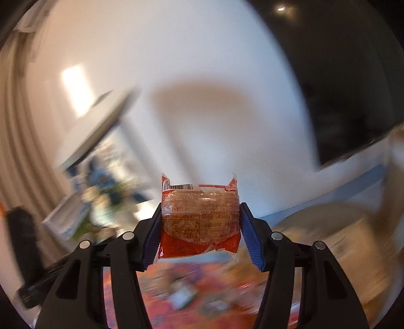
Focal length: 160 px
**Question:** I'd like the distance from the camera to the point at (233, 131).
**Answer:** About 31.0 cm.

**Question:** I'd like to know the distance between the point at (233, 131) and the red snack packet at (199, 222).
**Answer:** About 24.9 cm.

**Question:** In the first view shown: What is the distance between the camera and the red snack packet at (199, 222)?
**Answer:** About 9.7 cm.

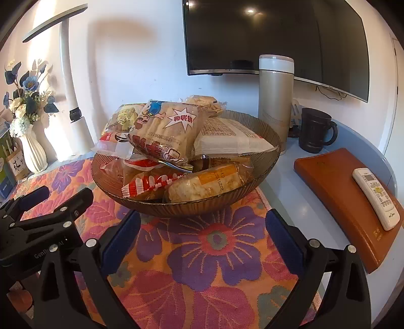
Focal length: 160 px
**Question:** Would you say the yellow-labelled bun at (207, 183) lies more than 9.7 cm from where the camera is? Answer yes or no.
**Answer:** Yes.

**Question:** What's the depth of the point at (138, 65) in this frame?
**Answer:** About 32.5 cm.

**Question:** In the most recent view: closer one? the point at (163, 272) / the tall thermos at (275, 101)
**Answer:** The point at (163, 272).

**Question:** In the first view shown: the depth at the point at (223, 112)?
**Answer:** About 29.8 cm.

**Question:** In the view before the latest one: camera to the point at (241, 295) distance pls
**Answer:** About 20.4 cm.

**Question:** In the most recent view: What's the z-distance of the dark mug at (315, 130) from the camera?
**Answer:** About 27.7 cm.

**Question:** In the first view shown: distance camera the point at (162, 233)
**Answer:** About 9.5 cm.

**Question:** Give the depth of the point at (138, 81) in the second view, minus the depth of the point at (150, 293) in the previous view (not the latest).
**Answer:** 7.0 cm.

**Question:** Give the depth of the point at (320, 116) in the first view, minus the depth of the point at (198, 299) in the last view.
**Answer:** 6.9 cm.

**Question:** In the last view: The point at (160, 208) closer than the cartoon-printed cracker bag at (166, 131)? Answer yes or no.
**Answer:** Yes.

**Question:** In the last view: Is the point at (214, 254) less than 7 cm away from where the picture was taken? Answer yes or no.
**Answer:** No.

